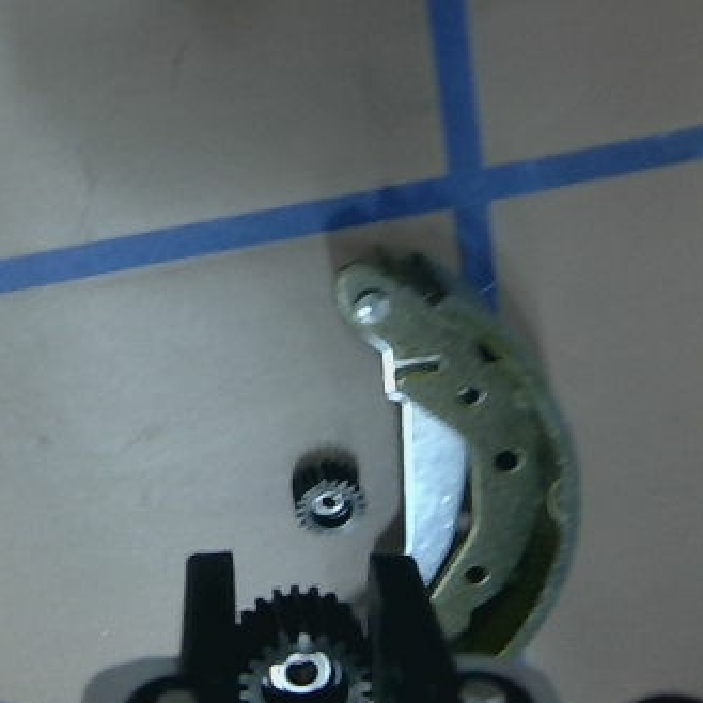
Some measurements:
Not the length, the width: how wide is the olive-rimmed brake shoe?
46 mm
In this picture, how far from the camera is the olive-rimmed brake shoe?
285 mm
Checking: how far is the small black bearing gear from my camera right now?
156 mm
